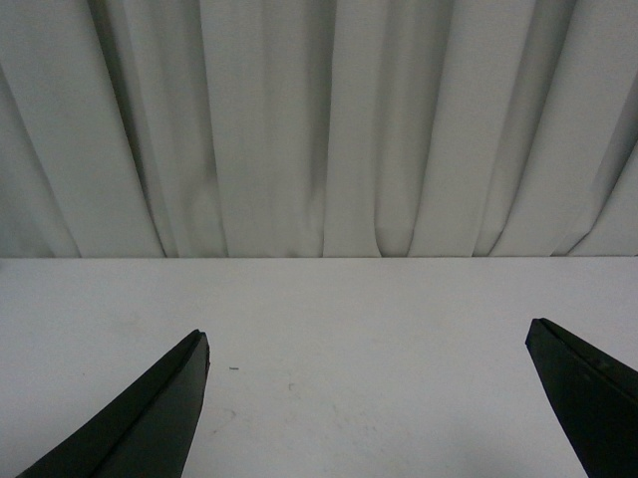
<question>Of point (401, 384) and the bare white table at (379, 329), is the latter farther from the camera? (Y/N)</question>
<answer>Y.</answer>
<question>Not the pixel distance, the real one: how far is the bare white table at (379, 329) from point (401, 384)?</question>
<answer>distance from the bare white table at (379, 329) to point (401, 384) is roughly 83 millimetres</answer>
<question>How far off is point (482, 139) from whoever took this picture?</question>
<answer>From the look of it, point (482, 139) is 465 millimetres from the camera.</answer>
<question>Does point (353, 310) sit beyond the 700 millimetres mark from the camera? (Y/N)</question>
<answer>N.</answer>
